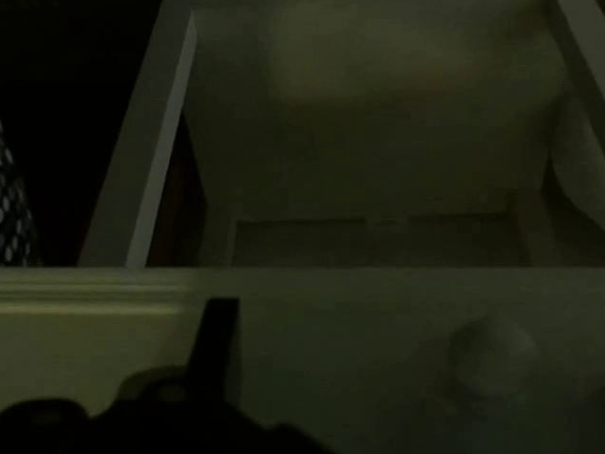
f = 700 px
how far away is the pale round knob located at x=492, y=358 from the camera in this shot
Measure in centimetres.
Roughly 15.8cm.
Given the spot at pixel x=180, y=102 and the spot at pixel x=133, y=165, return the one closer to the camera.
The spot at pixel x=133, y=165 is closest.
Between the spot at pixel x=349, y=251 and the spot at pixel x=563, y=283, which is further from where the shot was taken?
I'd go with the spot at pixel x=349, y=251.
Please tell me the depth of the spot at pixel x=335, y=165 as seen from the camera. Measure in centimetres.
It's about 72.2cm away.
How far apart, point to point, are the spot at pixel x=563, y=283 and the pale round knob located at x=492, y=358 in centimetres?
Around 3.4cm, point to point.
